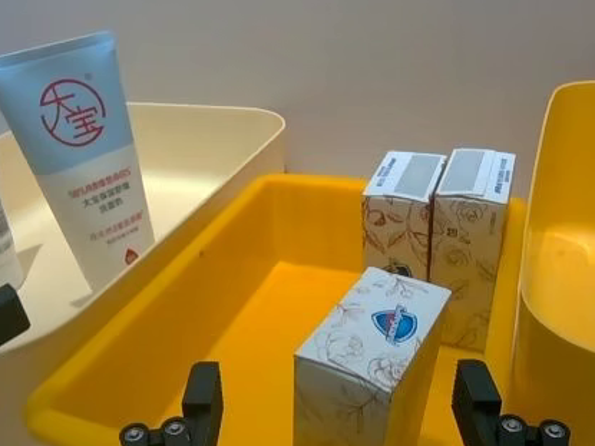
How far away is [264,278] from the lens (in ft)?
1.32

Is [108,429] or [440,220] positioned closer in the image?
[108,429]

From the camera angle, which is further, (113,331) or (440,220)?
(440,220)

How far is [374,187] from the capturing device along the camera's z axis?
0.30m

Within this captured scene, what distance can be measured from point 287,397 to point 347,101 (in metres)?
0.27

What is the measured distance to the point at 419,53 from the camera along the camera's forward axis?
1.446ft

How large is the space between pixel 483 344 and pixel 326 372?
0.551 ft

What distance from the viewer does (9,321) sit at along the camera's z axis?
7.60 inches

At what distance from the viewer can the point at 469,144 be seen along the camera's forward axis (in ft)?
1.50

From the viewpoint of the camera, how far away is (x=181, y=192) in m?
0.56

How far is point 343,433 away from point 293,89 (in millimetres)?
357

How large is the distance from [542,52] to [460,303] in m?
0.21

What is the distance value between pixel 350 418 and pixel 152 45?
439mm

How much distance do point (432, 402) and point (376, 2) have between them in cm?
29.8

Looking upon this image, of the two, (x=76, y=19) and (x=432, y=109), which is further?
(x=76, y=19)

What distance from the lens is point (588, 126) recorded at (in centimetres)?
39.3

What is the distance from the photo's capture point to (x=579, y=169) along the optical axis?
15.94 inches

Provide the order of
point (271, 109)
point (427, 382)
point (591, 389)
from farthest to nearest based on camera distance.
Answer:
point (271, 109), point (427, 382), point (591, 389)

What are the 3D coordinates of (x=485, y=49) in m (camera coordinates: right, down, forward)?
(0.138, -0.127, 0.421)

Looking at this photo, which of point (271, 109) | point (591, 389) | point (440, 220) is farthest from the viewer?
point (271, 109)

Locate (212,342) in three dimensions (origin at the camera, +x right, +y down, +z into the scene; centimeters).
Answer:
(-5.2, 7.4, 34.5)

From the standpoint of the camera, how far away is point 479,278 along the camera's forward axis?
296mm

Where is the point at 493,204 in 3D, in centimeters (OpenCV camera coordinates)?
(9.5, -0.9, 27.3)
